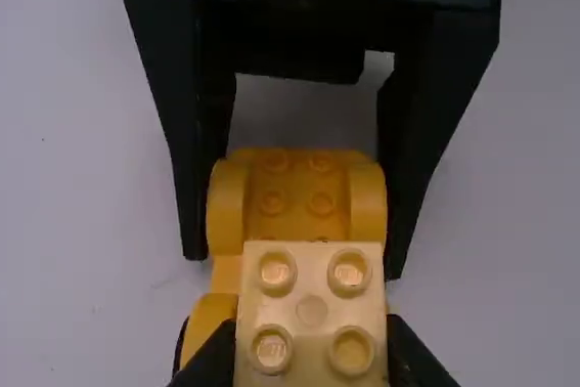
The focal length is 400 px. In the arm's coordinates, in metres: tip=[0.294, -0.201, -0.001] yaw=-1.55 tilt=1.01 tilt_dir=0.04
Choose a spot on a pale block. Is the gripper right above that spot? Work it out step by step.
Pale block: at (311, 303)
Spot straight below the gripper: (312, 339)
Gap right in the image ≈ 0.000 m
Gap up in the image ≈ 0.005 m
Image right, in the arm's axes = (cos(yaw), sin(yaw)) = (cos(-1.55), sin(-1.55)) = (0.021, -1.000)
Image up, in the arm's axes = (-sin(yaw), cos(yaw)) = (1.000, 0.021)
Move = gap right * image right + gap up * image up = 0.000 * (0.021, -1.000) + 0.005 * (1.000, 0.021) = (0.005, 0.000) m
Target = tip + move = (0.294, -0.201) + (0.005, 0.000) = (0.299, -0.201) m
Length of the move = sqrt(0.005^2 + 0.000^2) = 0.005 m
Lined up (within 0.02 m)? 0.005 < 0.02, so yes
